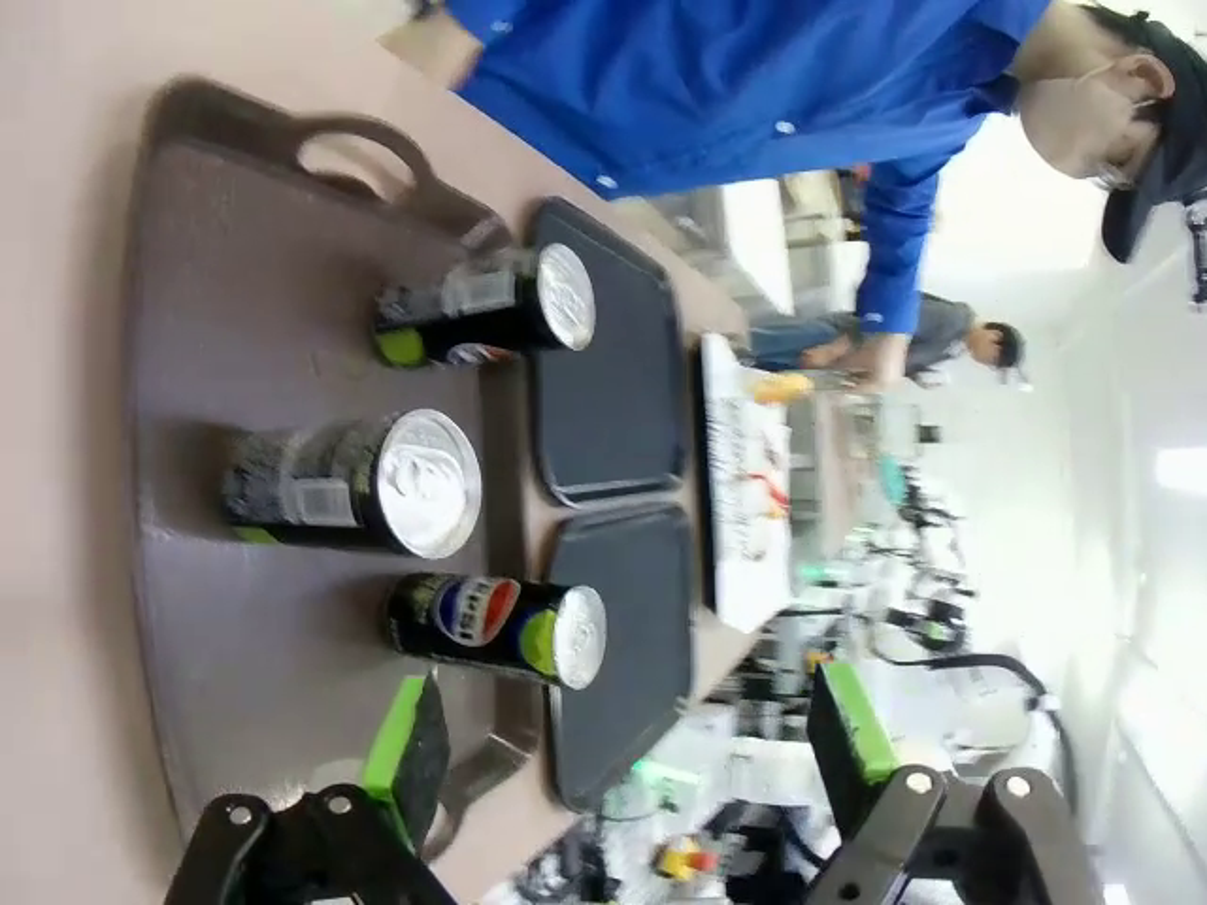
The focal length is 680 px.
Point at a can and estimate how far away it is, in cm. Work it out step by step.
Location: (530, 630)
Endpoints: (490, 668), (500, 576)
Apparent size = √((500 - 490)² + (668 - 576)²) = 93 px
True size ≈ 4.7 cm
Distance = focal length × true size / apparent size = 680 × 4.7 / 93 = 34.4 cm
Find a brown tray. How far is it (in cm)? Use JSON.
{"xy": [261, 259], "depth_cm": 30.4}
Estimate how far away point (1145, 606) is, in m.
2.97
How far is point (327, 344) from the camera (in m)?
0.34
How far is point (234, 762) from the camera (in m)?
0.27
